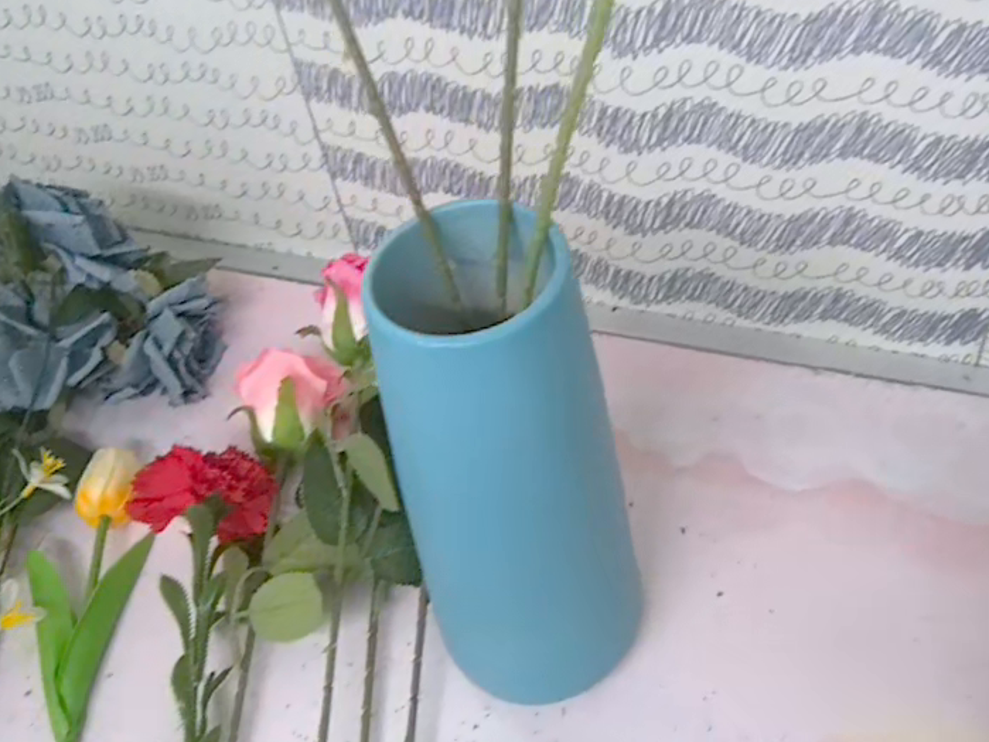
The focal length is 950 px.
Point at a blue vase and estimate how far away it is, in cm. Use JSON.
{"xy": [490, 394], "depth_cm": 30.5}
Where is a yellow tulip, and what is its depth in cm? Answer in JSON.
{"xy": [112, 470], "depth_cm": 52.4}
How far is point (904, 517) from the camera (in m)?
0.485
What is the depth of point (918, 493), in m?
0.494
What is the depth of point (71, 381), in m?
0.557
